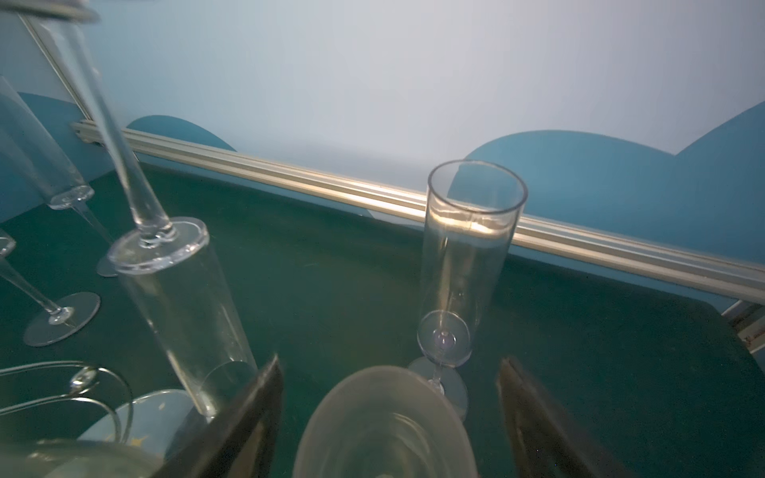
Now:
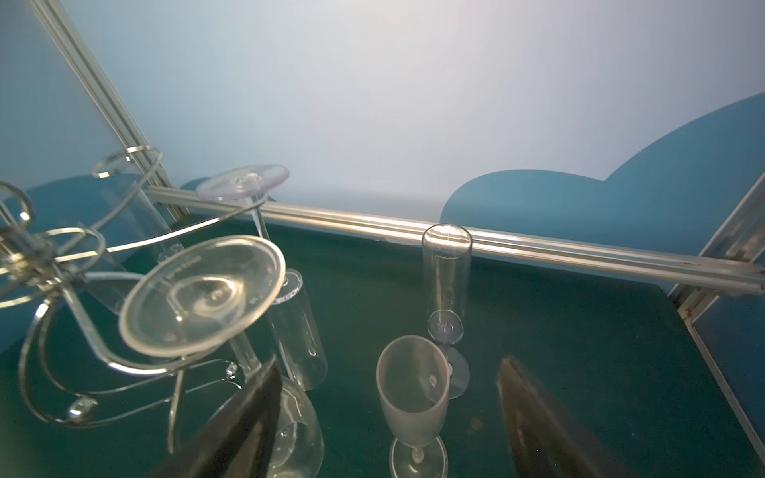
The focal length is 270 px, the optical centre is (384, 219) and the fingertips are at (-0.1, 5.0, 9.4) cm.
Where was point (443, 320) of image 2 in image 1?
[443, 326]
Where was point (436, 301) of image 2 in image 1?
[436, 297]
